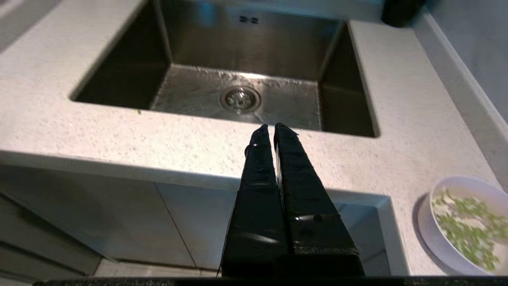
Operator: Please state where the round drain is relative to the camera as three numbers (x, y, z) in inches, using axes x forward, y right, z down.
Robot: (28.1, -1.5, -4.9)
